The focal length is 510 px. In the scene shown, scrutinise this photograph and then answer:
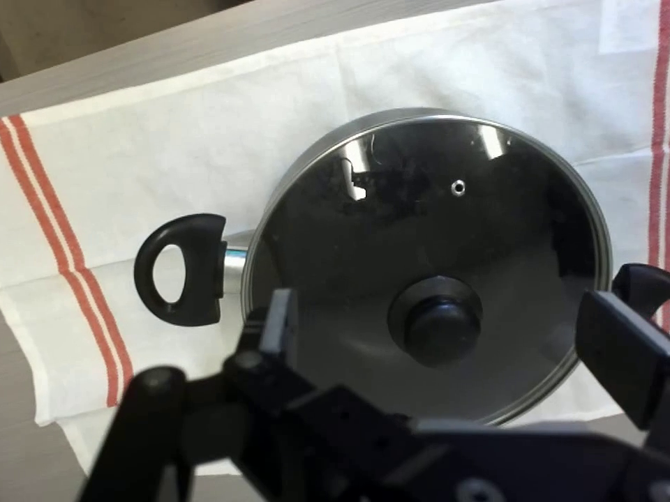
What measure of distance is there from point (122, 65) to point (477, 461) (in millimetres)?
406

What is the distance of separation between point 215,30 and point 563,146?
29.7 centimetres

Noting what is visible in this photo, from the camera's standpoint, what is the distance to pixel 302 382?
109 mm

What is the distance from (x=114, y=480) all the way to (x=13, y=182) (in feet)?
1.405

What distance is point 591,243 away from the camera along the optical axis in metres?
0.333

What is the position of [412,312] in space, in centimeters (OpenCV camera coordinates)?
(5.0, 4.0, 33.4)

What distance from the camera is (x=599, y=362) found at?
14.8cm

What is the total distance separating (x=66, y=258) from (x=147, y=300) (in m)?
0.161

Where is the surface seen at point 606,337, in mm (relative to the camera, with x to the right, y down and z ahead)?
(77, 24, 144)

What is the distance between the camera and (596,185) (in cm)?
44.5

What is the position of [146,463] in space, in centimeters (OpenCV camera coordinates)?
(-3.2, 3.6, 8.7)

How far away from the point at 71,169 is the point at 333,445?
41.8cm

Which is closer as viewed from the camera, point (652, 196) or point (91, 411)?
point (652, 196)

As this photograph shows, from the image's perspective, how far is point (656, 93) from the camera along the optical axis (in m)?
0.418

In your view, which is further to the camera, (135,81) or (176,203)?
(176,203)

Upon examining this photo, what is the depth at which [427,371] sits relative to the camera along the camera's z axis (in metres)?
0.375

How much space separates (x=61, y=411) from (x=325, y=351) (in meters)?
0.300

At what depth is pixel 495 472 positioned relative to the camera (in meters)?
0.087

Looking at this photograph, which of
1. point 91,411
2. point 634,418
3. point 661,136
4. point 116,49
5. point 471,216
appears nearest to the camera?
point 634,418

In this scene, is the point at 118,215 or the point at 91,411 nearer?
the point at 118,215

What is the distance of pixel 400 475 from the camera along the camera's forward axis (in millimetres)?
77

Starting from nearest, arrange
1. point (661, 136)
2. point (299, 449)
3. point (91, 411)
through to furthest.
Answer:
point (299, 449), point (661, 136), point (91, 411)

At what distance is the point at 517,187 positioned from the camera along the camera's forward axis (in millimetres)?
320
